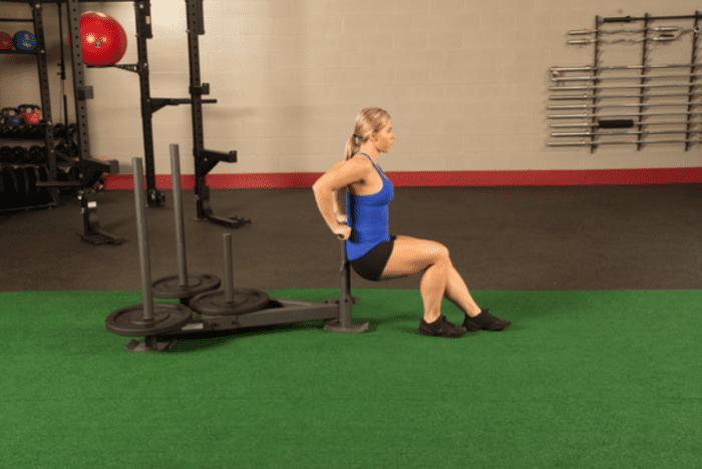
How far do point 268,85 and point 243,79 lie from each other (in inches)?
11.9

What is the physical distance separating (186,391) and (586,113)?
648cm

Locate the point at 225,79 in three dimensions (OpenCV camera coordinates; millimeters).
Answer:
(-1491, -1836, 7406)

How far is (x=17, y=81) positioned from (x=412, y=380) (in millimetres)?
6893

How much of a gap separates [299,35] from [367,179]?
5.28 meters

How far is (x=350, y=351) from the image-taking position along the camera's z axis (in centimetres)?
255

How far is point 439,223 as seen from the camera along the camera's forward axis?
534 cm

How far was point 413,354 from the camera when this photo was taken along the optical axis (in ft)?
8.24

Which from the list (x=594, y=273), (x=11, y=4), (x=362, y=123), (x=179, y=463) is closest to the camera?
(x=179, y=463)

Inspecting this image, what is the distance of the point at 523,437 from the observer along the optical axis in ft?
6.10

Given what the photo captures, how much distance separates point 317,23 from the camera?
7.32m

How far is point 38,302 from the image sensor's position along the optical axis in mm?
3262

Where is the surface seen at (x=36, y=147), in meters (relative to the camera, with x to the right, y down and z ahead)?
(-3.42, -0.94, 6.80)

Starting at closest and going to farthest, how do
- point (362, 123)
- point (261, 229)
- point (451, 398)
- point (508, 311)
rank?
1. point (451, 398)
2. point (362, 123)
3. point (508, 311)
4. point (261, 229)

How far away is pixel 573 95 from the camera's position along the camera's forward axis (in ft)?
24.1

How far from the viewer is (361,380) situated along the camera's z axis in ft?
7.47

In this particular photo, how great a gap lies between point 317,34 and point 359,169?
17.3ft

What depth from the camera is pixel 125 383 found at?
227 centimetres

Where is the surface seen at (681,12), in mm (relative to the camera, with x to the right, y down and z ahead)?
(3808, -2560, 7203)

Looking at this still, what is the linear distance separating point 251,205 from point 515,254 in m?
3.05

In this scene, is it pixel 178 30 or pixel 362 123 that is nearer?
pixel 362 123

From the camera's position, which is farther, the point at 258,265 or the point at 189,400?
the point at 258,265

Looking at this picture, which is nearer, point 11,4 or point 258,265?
point 258,265
